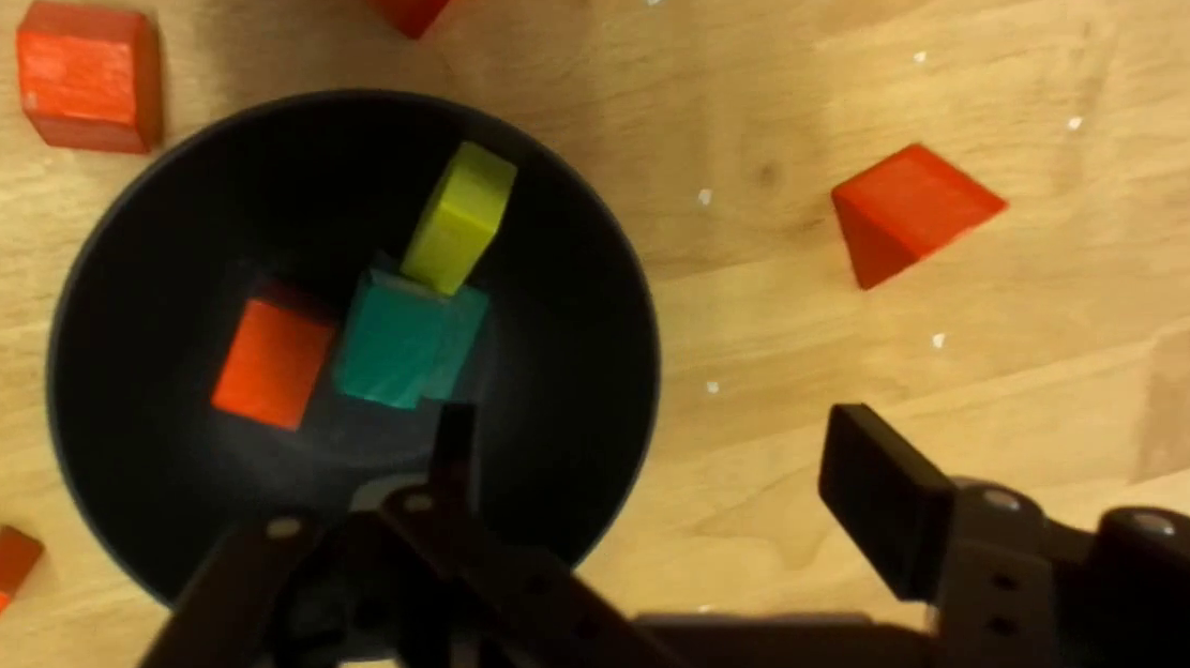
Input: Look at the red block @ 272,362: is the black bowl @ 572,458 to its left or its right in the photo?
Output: right
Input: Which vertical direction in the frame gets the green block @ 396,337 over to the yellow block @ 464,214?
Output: up
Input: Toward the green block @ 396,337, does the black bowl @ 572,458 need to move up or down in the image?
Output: up
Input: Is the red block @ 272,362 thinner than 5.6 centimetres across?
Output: Yes
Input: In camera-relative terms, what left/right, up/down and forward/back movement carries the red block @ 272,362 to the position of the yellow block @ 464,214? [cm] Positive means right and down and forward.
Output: (5.9, -4.0, -2.1)
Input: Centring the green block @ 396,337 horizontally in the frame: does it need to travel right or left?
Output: right
